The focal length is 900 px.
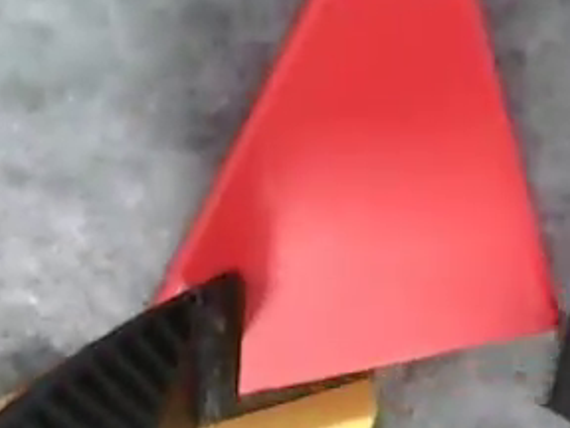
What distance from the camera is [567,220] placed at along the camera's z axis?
118 millimetres

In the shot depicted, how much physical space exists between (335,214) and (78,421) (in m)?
0.04

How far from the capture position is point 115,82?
111mm

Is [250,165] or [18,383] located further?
[18,383]

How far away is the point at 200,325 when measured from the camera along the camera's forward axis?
11.2cm

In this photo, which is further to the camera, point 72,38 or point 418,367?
point 418,367

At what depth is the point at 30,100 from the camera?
11.3 cm

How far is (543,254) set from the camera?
118 millimetres

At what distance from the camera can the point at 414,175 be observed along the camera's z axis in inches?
4.22

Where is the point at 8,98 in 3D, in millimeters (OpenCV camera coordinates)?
(-35, -15, 112)

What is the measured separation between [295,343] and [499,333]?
27 millimetres

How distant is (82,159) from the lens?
0.383ft

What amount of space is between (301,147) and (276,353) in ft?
0.10

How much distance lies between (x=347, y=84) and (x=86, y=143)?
0.04m

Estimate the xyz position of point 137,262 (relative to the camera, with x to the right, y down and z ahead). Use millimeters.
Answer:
(-21, 7, 125)

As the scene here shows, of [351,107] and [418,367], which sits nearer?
[351,107]

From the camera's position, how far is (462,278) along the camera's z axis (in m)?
0.12

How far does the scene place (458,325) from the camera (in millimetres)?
119

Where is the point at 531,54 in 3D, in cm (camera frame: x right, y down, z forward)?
(2.9, -1.9, 10.6)

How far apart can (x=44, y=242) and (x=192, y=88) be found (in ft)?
0.11
